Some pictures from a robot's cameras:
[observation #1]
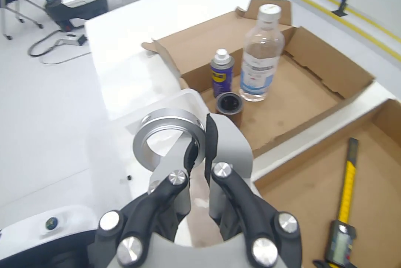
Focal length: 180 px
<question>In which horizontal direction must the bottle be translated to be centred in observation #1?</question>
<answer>left</answer>
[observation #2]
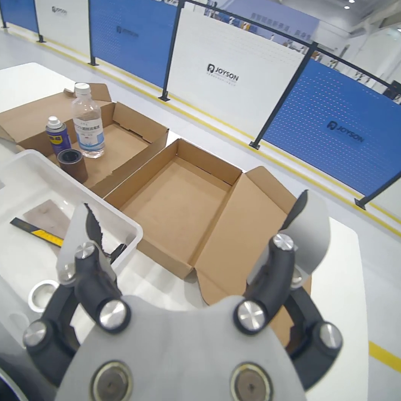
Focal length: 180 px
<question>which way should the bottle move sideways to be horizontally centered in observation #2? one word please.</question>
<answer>right</answer>
